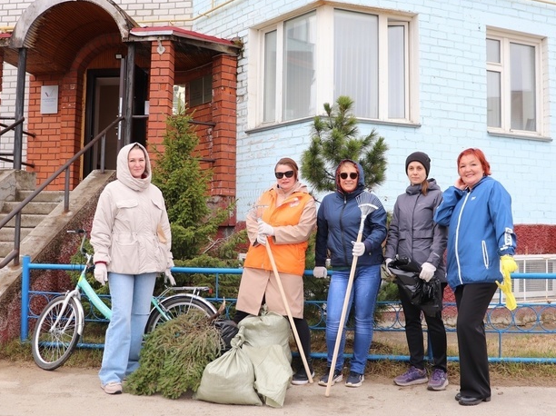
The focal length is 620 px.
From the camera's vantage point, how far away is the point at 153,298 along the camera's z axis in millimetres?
5376

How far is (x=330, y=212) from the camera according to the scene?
4.99 m

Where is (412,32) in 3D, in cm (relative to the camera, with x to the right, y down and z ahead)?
(169, -221, 772)

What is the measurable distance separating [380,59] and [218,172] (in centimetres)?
254

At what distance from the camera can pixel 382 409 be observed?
4.36m

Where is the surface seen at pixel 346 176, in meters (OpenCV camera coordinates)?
(0.54, -0.25, 4.88)

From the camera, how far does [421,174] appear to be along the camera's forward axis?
191 inches

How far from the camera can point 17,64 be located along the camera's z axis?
9193 mm

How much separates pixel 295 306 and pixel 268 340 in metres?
0.37

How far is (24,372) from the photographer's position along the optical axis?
526cm

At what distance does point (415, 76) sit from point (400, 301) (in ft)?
11.3

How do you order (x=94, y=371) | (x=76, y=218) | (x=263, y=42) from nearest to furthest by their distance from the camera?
(x=94, y=371), (x=76, y=218), (x=263, y=42)

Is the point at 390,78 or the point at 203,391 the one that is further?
the point at 390,78

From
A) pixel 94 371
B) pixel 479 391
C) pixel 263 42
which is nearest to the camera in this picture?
pixel 479 391

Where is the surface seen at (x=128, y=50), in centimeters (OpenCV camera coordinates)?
(-194, -205, 802)

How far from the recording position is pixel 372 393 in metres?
4.74

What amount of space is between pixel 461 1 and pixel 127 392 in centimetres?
619

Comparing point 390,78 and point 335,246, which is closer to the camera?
point 335,246

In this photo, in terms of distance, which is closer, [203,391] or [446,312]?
[203,391]

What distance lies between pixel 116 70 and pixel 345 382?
670 centimetres

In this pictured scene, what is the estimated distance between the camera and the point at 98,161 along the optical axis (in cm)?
1179

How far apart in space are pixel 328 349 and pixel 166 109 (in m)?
4.20

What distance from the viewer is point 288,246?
16.0 feet
